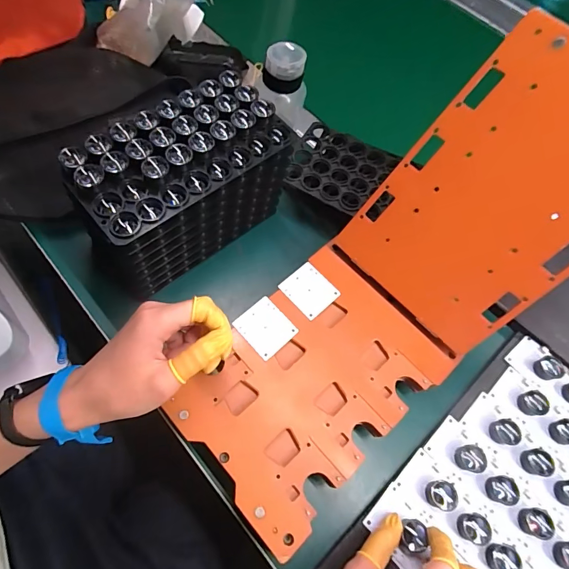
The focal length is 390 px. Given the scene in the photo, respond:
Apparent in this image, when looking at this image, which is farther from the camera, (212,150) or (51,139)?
(51,139)

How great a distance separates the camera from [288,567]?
0.33m

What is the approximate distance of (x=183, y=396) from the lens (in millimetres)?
332

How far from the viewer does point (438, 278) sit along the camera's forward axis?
14.73 inches

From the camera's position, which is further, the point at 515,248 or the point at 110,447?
the point at 110,447

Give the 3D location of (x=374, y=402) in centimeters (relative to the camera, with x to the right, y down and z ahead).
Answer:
(7.8, 10.6, 36.2)

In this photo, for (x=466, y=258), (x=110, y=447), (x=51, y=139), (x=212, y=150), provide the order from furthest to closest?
(x=110, y=447) → (x=51, y=139) → (x=466, y=258) → (x=212, y=150)

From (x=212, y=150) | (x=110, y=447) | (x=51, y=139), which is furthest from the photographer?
(x=110, y=447)

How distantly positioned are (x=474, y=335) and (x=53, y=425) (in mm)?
363

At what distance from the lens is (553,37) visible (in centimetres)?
30.4

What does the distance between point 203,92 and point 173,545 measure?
1.536ft

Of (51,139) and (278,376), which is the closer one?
(278,376)

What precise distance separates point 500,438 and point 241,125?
373mm

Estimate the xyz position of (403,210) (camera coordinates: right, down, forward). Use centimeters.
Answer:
(10.8, -6.9, 37.3)

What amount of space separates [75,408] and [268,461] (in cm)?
16.0

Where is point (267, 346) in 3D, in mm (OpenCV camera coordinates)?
(-18, 57, 364)

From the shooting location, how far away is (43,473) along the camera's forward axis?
45.6 centimetres

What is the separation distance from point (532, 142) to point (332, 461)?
0.30m

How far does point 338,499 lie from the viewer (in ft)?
1.17

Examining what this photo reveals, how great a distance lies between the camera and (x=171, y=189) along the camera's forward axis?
0.31 m

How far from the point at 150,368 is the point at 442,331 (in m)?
0.27

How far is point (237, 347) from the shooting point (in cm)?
35.9

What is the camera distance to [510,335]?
446 mm
